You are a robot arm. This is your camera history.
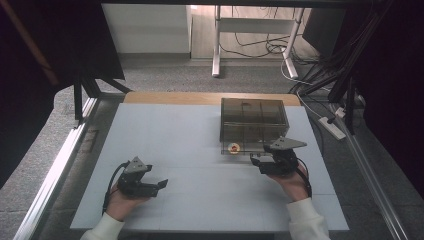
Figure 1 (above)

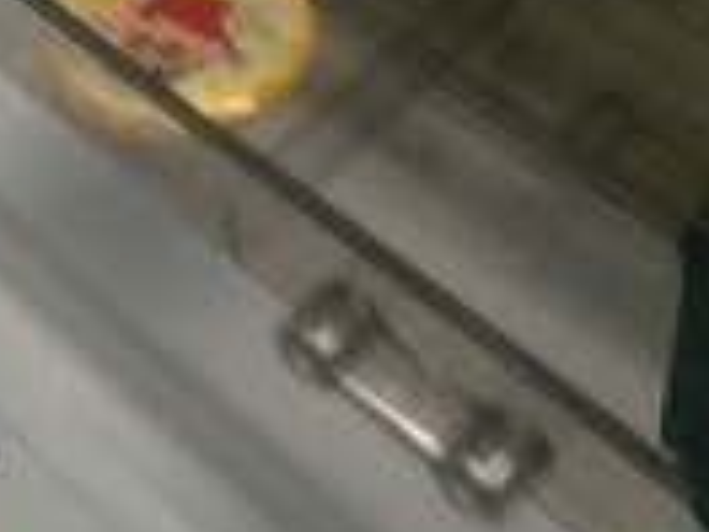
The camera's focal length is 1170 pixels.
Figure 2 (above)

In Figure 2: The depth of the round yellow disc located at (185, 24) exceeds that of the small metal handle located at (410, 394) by 4 cm.
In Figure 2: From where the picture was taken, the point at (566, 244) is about 22 cm away.
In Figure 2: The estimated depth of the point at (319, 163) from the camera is 22 cm.
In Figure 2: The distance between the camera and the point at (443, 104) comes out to 23 cm.
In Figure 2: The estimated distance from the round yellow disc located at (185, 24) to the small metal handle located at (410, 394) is 8 cm.
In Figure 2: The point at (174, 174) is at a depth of 16 cm.
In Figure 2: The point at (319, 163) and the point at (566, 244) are 5 cm apart.
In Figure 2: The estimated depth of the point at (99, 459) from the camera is 18 cm.
